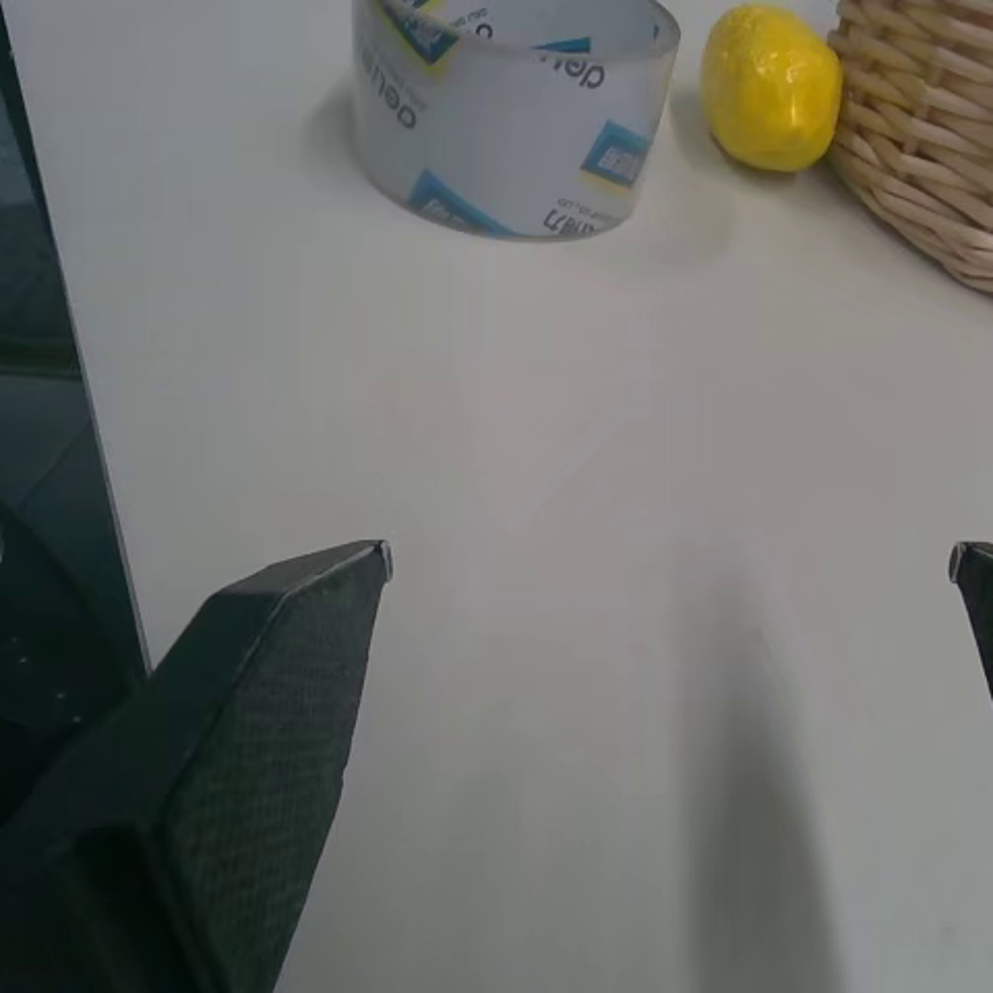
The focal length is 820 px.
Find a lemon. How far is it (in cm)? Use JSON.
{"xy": [772, 85], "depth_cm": 26.4}
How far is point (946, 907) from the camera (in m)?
0.125
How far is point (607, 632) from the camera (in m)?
0.151
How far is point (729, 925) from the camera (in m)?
0.120
